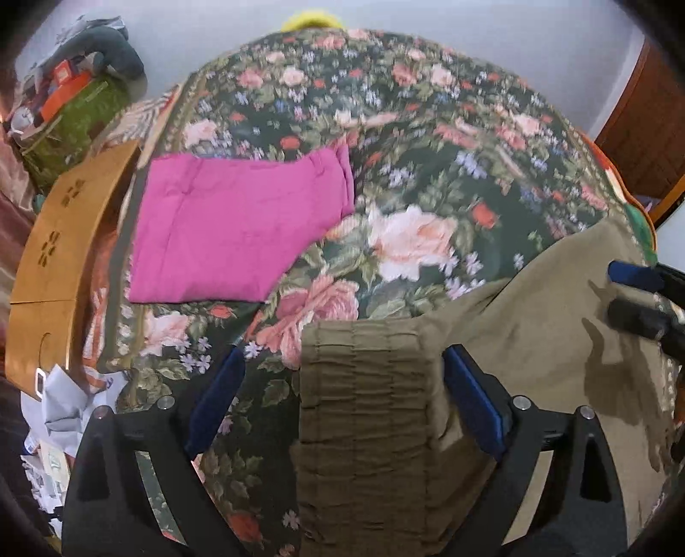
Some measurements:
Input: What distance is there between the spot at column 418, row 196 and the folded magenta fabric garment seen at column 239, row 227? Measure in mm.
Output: 167
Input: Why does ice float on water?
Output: Ice is less dense than liquid water.
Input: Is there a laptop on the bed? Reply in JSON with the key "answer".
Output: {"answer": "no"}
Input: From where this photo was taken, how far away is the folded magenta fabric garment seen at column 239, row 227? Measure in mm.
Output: 238
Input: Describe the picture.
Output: A robot gripper is over a bed with a dark floral sheet, where a folded pink cloth and a brownish-green garment with a gathered section are lying.
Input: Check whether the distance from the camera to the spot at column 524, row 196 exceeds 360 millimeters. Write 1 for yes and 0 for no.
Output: 0
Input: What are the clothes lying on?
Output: A dark floral bedsheet
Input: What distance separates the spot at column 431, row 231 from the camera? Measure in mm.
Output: 152
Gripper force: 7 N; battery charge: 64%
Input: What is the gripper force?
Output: 7 N
